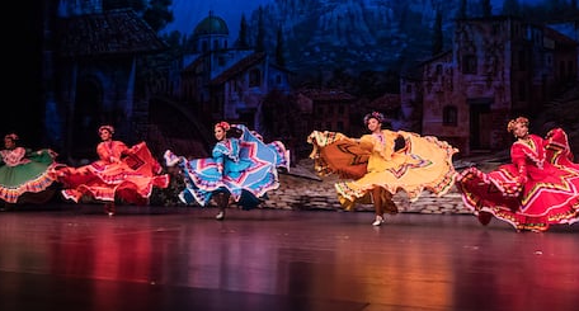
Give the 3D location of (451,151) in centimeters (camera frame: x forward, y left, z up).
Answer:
(585, -139, 3)

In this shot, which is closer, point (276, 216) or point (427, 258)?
point (427, 258)

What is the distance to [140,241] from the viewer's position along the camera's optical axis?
3.93 m

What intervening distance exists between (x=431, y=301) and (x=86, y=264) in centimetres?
147

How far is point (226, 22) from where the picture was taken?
29.6 feet

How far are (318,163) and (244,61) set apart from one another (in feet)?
10.4

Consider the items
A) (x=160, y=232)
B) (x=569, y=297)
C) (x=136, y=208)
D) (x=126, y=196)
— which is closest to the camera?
(x=569, y=297)

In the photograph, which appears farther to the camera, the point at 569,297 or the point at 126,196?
the point at 126,196

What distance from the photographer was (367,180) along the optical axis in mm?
5799

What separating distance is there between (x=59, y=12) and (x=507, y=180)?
752cm

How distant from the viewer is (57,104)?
10.1 metres

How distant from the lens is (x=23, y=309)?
1787 millimetres

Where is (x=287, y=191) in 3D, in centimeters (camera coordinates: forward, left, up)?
(877, 2, -46)

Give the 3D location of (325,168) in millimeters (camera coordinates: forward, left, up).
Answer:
(6190, -328, -115)

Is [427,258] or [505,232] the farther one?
[505,232]

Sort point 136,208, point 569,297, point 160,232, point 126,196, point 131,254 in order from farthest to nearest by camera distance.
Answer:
1. point 136,208
2. point 126,196
3. point 160,232
4. point 131,254
5. point 569,297

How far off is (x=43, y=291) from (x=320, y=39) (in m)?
6.85

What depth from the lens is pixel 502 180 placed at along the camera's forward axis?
17.2 ft

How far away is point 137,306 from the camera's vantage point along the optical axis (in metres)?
1.85

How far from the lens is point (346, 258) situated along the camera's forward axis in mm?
3167

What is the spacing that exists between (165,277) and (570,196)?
12.4ft

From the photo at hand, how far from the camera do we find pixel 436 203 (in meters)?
7.85

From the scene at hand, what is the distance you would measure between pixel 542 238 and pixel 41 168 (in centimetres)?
558
